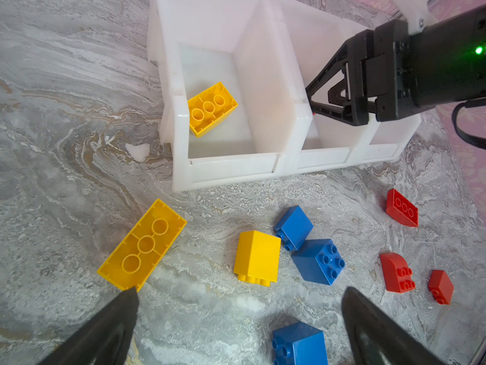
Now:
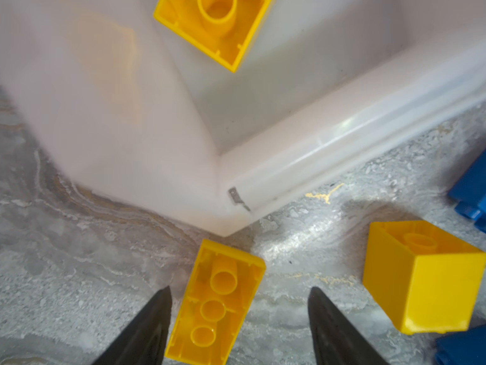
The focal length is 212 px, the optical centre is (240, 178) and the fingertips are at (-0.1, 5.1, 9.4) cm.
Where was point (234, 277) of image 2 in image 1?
[167, 225]
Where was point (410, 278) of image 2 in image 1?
[252, 242]
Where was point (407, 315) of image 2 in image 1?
[249, 266]
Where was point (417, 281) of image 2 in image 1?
[254, 244]
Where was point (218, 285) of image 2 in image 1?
[155, 228]
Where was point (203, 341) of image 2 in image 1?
[129, 269]
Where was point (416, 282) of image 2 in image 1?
[254, 245]
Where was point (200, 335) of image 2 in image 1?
[129, 263]
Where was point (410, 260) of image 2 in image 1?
[252, 233]
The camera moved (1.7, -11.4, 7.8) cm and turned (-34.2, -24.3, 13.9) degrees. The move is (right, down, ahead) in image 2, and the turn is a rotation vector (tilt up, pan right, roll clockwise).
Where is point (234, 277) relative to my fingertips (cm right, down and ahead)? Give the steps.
Match in image 1: (167, 225)
Lens distortion: small
With the camera's turn undone = (167, 225) rotated by (34.2, 24.3, -13.9) degrees = (258, 99)
Shift in y = 99 - 277 = -178 px
Pixels from centre = 99 - 178 = -79 px
Depth = (focal length * move down - pixels from centre * move ahead) / shift = (212 * (-11.4) - (-79) * 7.8) / (-178) = (-2416.8 - (-616.2)) / (-178) = -1800.6 / (-178) = 10.1 cm
Right of the camera: about -0.3 cm
Down from the camera: about 4.4 cm
From the fingertips = (right, down, depth) - fingertips = (-0.3, 4.4, 10.1) - (-0.1, 5.1, 9.4) = (-0.2, -0.7, 0.7) cm
Would closing now pinch that exact spot? maybe
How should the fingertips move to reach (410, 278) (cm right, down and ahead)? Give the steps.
Match in image 1: (252, 242)
Lens distortion: small
With the camera's turn undone = (252, 242) rotated by (34.2, 24.3, -13.9) degrees = (354, 92)
Shift in y = 92 - 278 = -186 px
Pixels from centre = 92 - 178 = -86 px
Depth = (focal length * move down - pixels from centre * move ahead) / shift = (212 * (-11.4) - (-86) * 7.8) / (-186) = (-2416.8 - (-670.8)) / (-186) = -1746 / (-186) = 9.4 cm
Right of the camera: about 7.6 cm
Down from the camera: about 4.2 cm
From the fingertips = (right, down, depth) - fingertips = (7.6, 4.2, 9.4) - (-0.1, 5.1, 9.4) = (7.7, -0.9, 0.0) cm
Would closing now pinch that exact spot? no
